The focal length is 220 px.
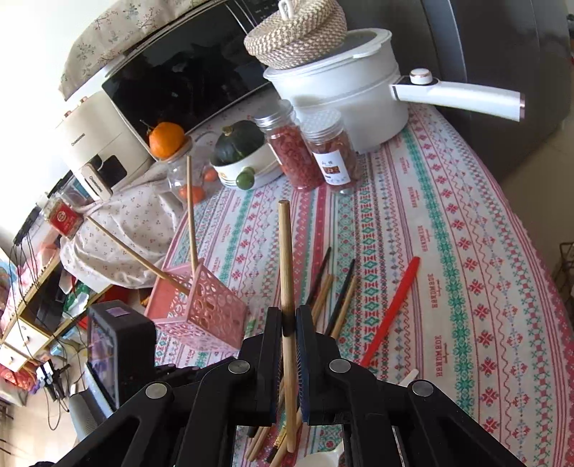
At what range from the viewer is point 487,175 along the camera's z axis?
0.29 m

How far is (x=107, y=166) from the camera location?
0.58 m

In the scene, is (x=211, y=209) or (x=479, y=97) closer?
(x=479, y=97)

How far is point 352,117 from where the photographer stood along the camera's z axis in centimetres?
37.1

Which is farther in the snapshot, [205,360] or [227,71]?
[227,71]

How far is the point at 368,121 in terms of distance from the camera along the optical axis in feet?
1.24

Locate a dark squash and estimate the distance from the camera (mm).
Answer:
(240,140), 459 mm

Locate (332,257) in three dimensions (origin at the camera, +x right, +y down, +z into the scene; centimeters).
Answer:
(5.7, 2.0, 33.7)

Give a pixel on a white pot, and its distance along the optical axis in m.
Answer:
(344, 97), 0.347 m

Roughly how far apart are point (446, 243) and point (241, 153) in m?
0.37

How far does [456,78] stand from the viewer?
36.9cm

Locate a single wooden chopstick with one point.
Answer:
(285, 259)

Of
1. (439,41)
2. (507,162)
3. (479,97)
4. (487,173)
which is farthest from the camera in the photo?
(507,162)

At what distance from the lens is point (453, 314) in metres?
0.22

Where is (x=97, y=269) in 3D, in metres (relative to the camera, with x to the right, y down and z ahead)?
(-0.599, 0.087, 0.669)

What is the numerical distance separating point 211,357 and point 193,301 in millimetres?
112

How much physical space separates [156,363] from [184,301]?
0.13m

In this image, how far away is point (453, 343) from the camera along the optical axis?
20.2 cm

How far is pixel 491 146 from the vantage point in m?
0.48

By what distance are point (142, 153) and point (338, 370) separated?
2.562 ft
